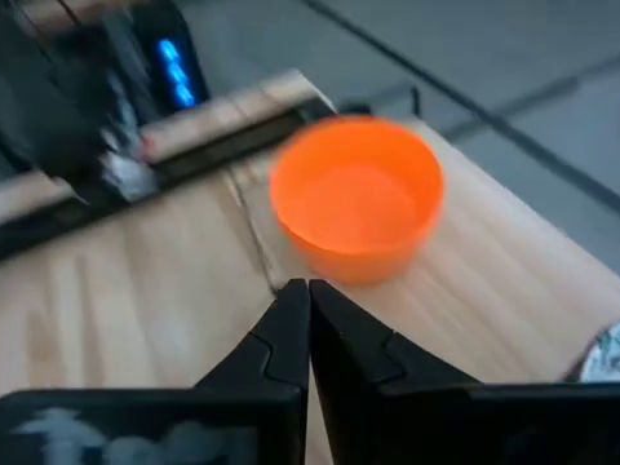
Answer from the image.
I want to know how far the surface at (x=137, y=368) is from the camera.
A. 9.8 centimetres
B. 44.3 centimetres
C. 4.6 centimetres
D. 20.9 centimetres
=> B
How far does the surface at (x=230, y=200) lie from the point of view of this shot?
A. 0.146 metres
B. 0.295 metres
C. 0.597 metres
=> C
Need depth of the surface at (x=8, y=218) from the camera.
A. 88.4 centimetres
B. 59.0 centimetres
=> B
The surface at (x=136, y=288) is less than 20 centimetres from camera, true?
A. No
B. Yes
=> A
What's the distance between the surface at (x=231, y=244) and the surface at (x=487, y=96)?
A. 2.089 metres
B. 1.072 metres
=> A
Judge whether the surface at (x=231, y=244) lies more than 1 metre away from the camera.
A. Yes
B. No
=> B
